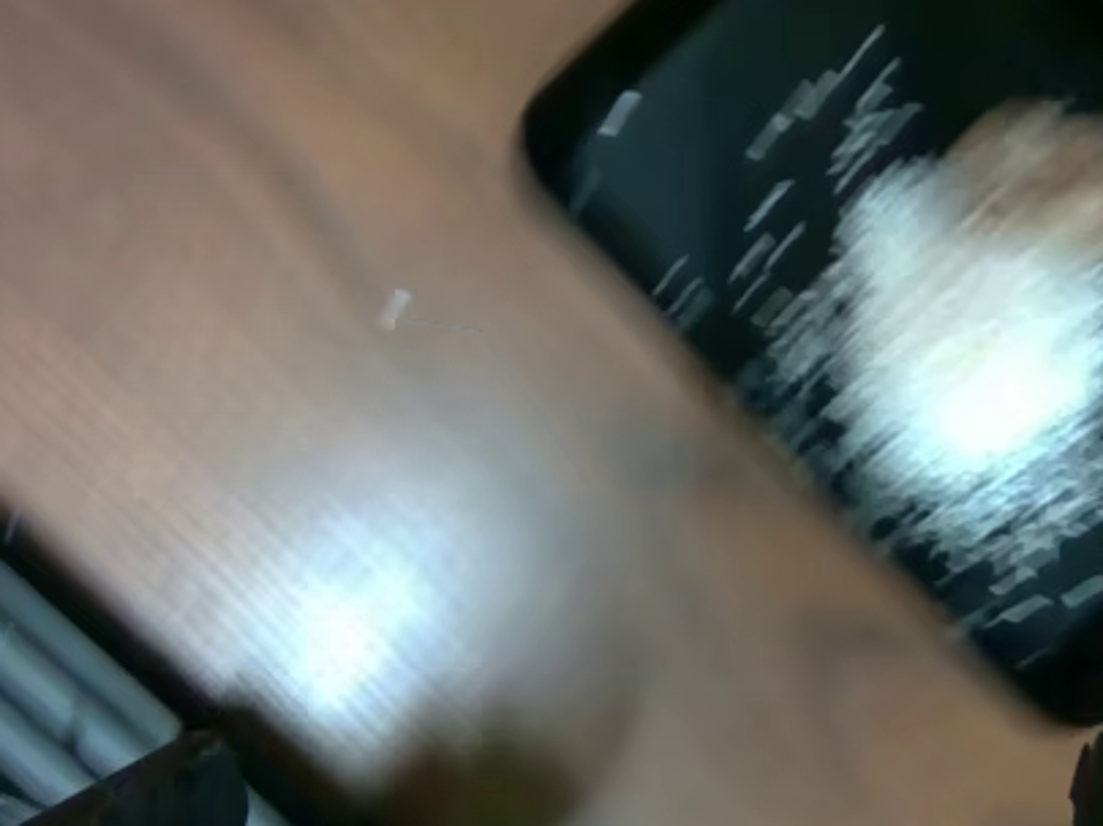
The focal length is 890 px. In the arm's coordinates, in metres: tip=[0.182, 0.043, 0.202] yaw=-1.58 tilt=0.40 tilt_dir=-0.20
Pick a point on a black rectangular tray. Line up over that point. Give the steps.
Black rectangular tray: at (769, 80)
Where the gripper would land: (611, 516)
Gap right in the image ≈ 0.052 m
Gap up in the image ≈ 0.148 m
Image right, in the arm's axes = (cos(yaw), sin(yaw)) = (cos(-1.58), sin(-1.58)) = (-0.009, -1.000)
Image up, in the arm's axes = (-sin(yaw), cos(yaw)) = (1.000, -0.009)
Move = gap right × image right + gap up × image up = 0.052 × (-0.009, -1.000) + 0.148 × (1.000, -0.009) = (0.148, -0.053) m
Target = tip + move = (0.182, 0.043) + (0.148, -0.053) = (0.330, -0.010) m
Length of the move = √(0.148² + (-0.053)²) = 0.157 m
Lined up to begin with (within 0.02 m)? 0.157 ≥ 0.02, so no
